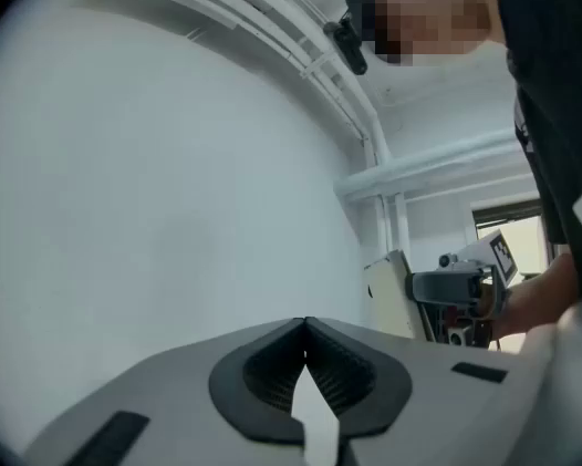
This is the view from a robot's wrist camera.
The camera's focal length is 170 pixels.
Point (222,312) appears at a camera distance of 667mm.
Point (409,156) appears at a camera distance of 1045mm.
Point (292,115) appears at a camera distance of 1240mm.
Point (292,180) appears at a camera distance of 1128mm.
Point (255,120) appears at a camera distance of 965mm.
Point (387,287) appears at a camera distance of 145mm.
Relative to the camera, point (426,175) sits at a depth of 1074mm.
